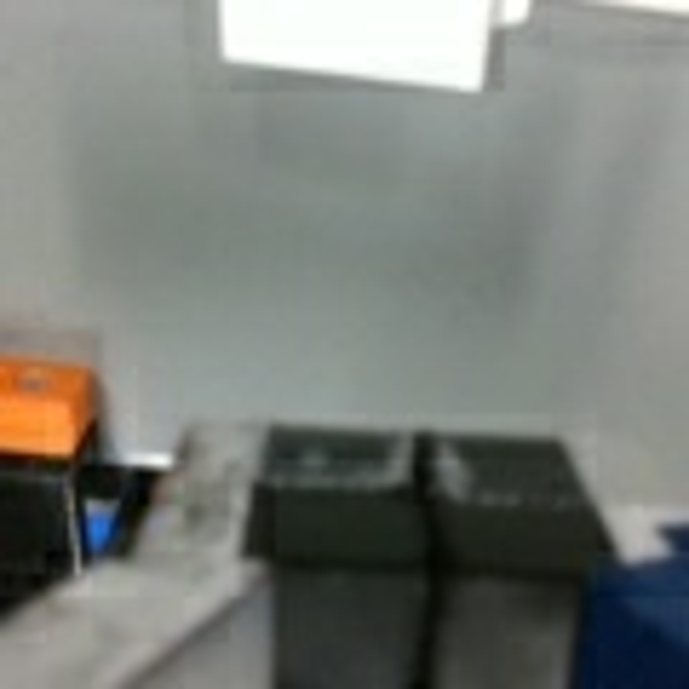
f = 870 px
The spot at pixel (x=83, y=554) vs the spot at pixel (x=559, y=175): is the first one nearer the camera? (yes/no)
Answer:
no
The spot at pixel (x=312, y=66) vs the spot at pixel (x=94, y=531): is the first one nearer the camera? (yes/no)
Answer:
yes
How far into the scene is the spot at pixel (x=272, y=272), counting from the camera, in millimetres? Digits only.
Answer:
190
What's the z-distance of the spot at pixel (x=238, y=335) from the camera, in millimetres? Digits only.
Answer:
198
